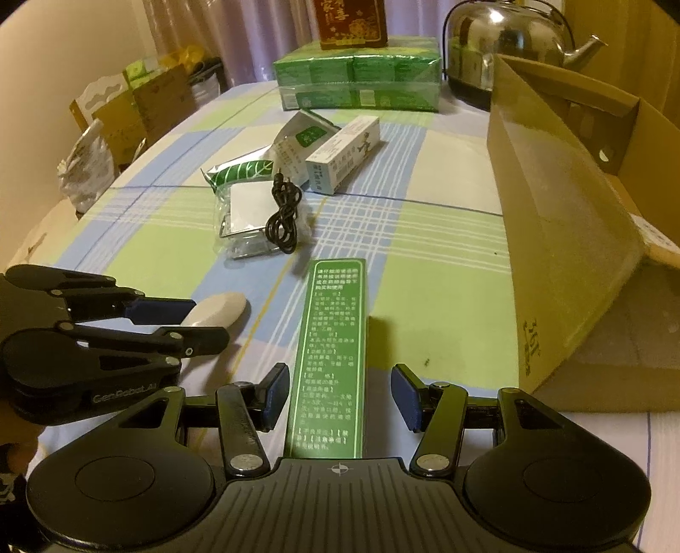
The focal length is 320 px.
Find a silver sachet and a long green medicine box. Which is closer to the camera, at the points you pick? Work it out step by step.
Silver sachet: at (304, 142), depth ≈ 31.4 cm
Long green medicine box: at (332, 357), depth ≈ 12.6 cm
Comparison: 12.6 < 31.4
Closer: long green medicine box
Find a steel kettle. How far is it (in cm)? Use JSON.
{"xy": [505, 46], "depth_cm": 33.9}
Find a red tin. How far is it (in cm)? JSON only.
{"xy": [350, 21], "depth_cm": 37.0}
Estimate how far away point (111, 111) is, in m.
0.84
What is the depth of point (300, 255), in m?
0.26
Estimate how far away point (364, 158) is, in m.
0.34
